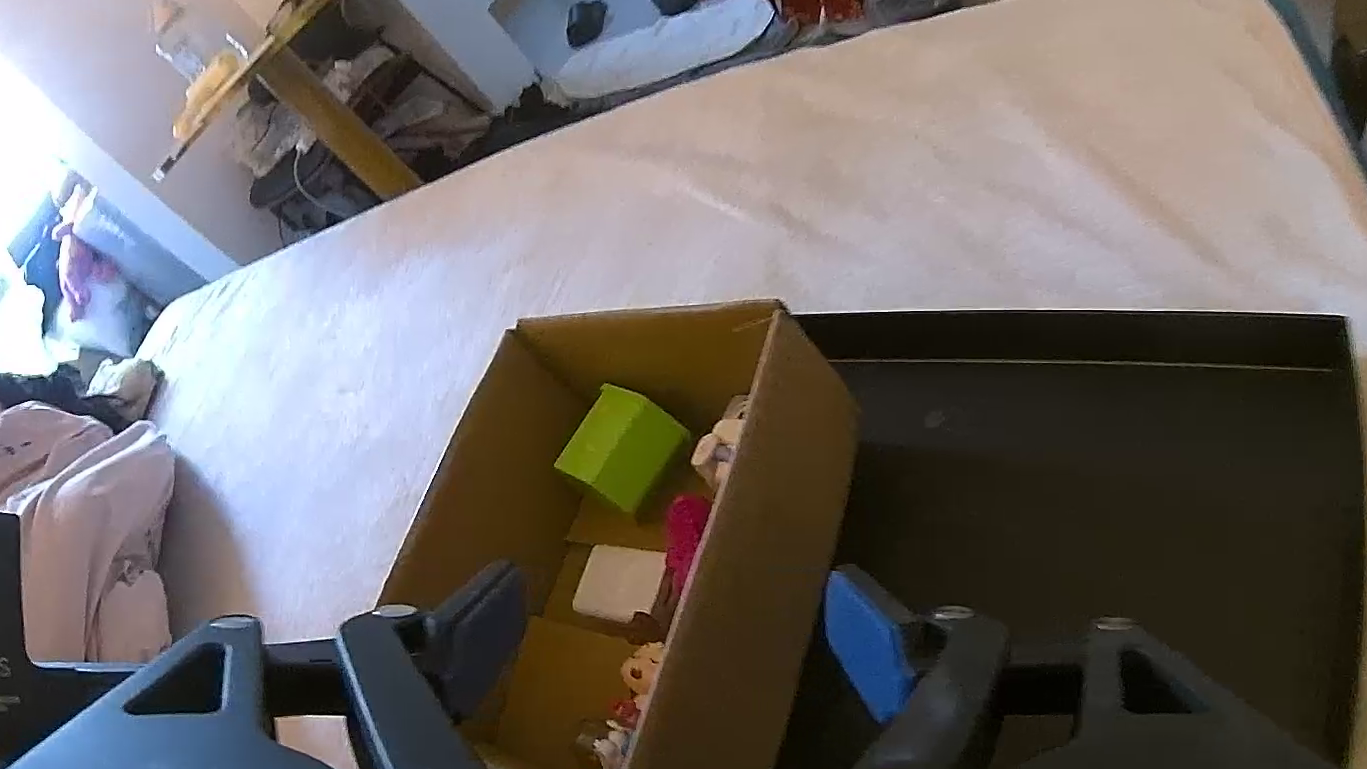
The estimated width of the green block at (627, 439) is 1.7 inches.
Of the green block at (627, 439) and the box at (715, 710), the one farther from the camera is the green block.
